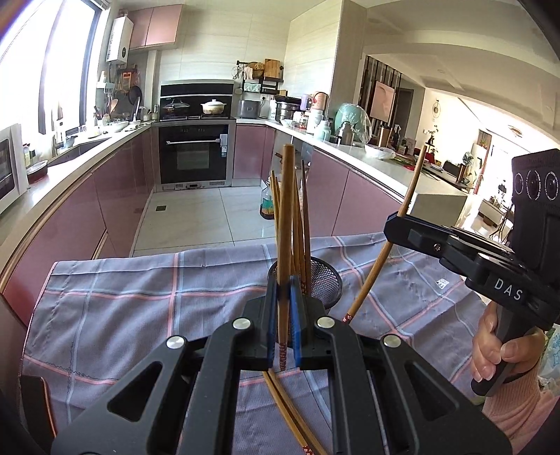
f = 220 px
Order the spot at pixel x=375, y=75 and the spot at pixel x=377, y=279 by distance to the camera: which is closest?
The spot at pixel x=377, y=279.
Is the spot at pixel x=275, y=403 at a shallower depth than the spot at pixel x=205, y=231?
Yes.
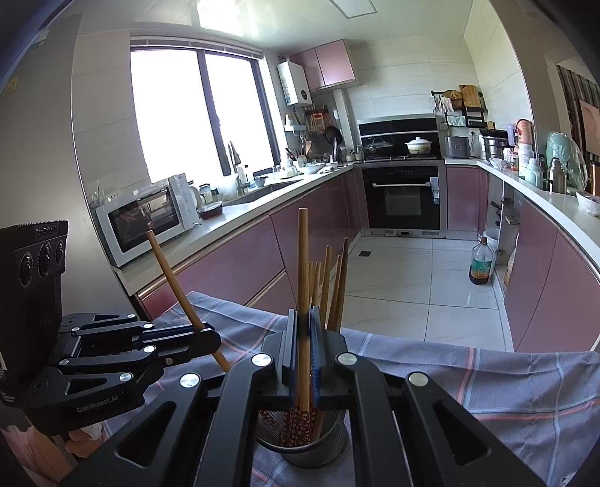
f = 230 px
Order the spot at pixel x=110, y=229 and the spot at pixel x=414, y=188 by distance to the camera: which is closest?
The spot at pixel x=110, y=229.
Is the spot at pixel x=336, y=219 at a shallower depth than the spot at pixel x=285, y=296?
No.
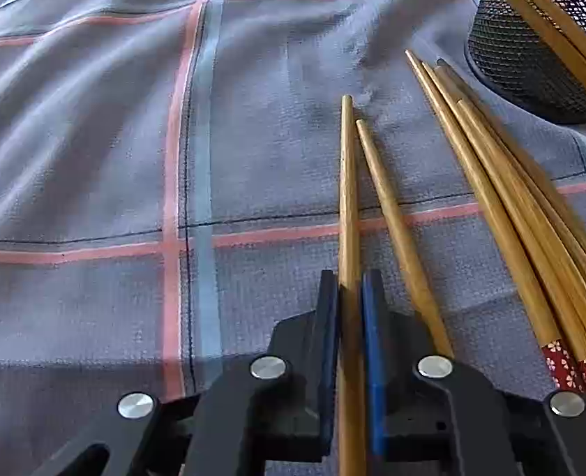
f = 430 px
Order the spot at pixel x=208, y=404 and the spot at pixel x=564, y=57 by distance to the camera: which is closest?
The spot at pixel x=208, y=404.
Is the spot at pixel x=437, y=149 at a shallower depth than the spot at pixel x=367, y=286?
No.
